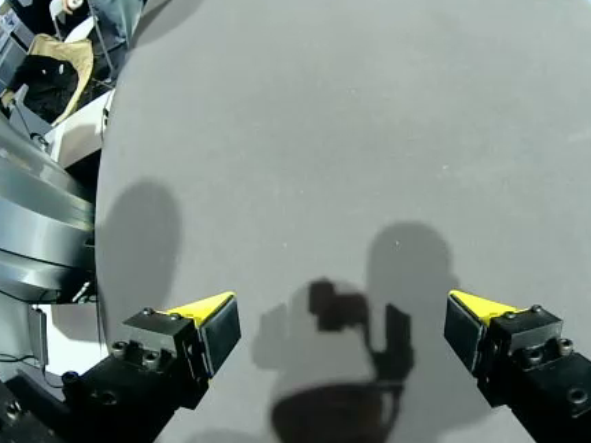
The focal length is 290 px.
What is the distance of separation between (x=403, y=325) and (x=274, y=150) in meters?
0.206

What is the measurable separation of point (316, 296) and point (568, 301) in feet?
0.836

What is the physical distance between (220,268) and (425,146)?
0.230 metres

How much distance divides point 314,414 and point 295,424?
0.022 metres

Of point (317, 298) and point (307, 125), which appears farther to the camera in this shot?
point (307, 125)

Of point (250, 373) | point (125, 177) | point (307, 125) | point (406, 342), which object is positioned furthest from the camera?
point (125, 177)

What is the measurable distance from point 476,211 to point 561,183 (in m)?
0.118

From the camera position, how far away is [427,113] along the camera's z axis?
26.1cm

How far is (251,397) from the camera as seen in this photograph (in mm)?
238

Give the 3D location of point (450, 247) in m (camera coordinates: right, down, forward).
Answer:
(0.134, 0.025, 0.229)

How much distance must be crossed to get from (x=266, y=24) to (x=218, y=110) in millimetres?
153

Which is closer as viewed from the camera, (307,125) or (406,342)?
(406,342)

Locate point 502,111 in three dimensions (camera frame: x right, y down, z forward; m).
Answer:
(0.223, -0.118, 0.242)

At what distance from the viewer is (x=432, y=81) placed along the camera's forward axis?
267 millimetres

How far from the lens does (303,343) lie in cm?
24.0

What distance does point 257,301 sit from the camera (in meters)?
0.257

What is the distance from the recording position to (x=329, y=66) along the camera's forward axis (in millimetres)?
298

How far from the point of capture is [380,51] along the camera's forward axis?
0.290 meters

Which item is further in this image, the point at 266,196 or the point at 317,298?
the point at 266,196

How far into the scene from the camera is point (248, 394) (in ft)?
0.783

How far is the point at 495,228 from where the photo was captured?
0.222 meters

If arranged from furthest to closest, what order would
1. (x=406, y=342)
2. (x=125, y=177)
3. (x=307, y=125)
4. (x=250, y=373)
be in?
(x=125, y=177)
(x=307, y=125)
(x=250, y=373)
(x=406, y=342)

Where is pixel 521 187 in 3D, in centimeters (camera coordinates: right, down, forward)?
(22.1, -2.9, 22.2)
